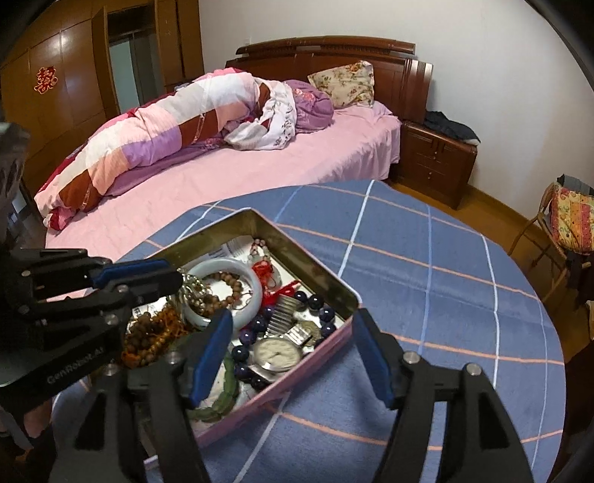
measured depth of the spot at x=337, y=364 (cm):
16
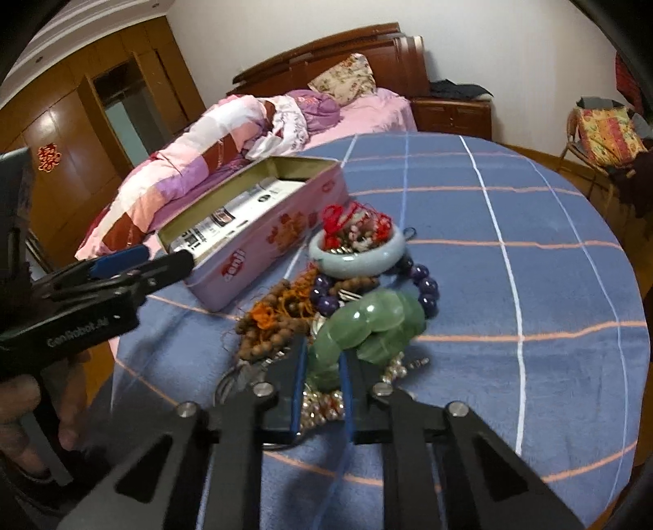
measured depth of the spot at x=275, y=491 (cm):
10
